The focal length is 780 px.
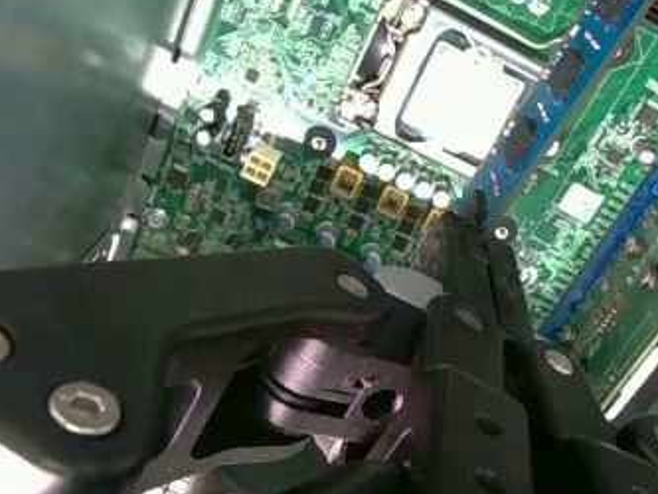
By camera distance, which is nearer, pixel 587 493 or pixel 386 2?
pixel 587 493

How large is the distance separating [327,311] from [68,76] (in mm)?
118

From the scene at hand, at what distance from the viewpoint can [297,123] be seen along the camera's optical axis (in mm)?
285

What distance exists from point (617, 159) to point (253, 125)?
12.9cm

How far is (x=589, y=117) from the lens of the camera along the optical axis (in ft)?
0.88

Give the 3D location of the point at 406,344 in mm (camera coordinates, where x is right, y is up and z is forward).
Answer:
(12, -15, 118)

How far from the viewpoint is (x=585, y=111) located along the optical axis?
0.27 metres

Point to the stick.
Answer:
(601, 30)

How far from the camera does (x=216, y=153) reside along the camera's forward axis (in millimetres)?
295

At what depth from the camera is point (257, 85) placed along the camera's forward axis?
28.1 centimetres

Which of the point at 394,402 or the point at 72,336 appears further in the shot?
the point at 394,402

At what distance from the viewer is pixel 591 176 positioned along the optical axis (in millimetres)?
277

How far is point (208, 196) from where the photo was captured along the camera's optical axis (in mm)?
303

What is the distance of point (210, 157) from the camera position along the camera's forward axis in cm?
29.6

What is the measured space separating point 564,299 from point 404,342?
0.19 meters

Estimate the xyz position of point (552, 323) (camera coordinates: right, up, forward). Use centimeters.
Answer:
(8.7, -3.0, 29.7)

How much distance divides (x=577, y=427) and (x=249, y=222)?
211 millimetres
